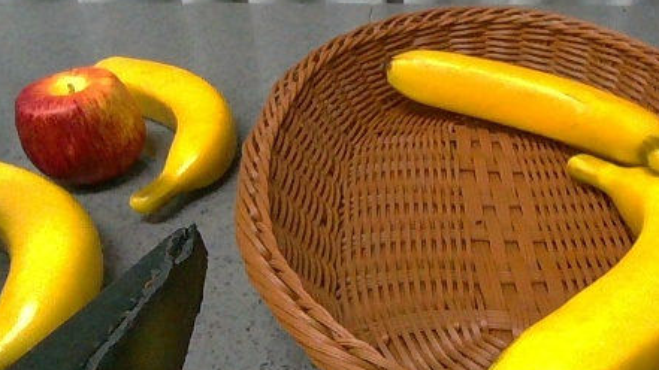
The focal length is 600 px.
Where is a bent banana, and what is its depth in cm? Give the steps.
Pixel: (564, 109)
Opposite edges: (527, 130), (544, 74)
Span in pixels = √((544 - 527)² + (130 - 74)²) = 59 px
Physical span ≈ 3.7 cm
Depth = focal length × physical span / span in pixels = 600 × 3.7 / 59 = 37.6 cm
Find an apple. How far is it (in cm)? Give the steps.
Pixel: (78, 120)
Opposite edges: (62, 72), (99, 183)
Span in pixels = √((99 - 62)² + (183 - 72)²) = 117 px
Physical span ≈ 7.1 cm
Depth = focal length × physical span / span in pixels = 600 × 7.1 / 117 = 36.4 cm
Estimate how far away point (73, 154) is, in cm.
34.4
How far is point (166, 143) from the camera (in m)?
0.409
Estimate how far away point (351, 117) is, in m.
0.397
